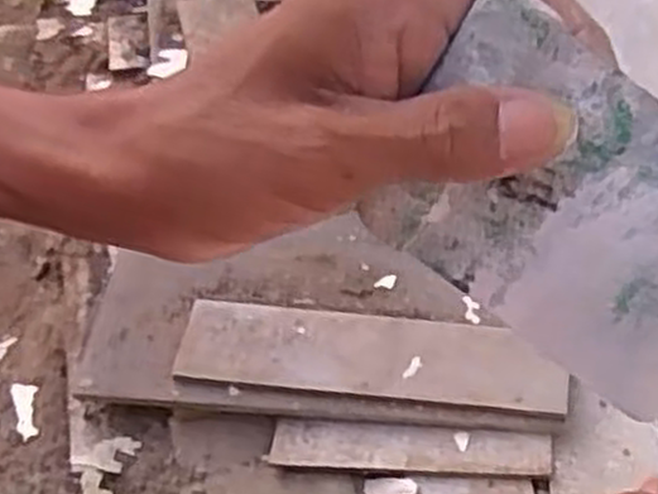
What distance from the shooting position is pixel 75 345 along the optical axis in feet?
2.51

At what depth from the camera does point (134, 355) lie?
719 mm

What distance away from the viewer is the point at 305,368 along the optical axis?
683mm

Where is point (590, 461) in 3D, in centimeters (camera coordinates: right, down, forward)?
(18.2, 15.1, 64.1)

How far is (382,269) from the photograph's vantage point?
2.425ft

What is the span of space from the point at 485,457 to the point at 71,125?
18.26 inches

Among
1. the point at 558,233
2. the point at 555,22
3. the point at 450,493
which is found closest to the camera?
the point at 555,22

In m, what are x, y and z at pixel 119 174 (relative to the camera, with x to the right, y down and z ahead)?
(-0.051, -0.018, 0.244)

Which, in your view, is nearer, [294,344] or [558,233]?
[558,233]

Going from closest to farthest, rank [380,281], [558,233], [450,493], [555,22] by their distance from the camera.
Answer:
[555,22]
[558,233]
[450,493]
[380,281]

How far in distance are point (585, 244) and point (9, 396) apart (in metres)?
0.60

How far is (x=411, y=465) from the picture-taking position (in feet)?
2.15

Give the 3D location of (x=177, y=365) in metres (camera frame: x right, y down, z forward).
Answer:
(-0.108, 0.086, 0.708)

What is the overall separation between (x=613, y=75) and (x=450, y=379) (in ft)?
1.52

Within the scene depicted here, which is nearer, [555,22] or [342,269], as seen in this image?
[555,22]

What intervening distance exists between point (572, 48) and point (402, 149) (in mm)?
49

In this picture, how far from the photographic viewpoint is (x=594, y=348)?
257 mm

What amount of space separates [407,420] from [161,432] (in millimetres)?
182

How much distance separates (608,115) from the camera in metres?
0.23

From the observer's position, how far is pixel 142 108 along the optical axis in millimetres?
247

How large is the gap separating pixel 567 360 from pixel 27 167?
0.15 metres

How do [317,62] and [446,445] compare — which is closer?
[317,62]

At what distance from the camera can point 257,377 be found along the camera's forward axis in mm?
686
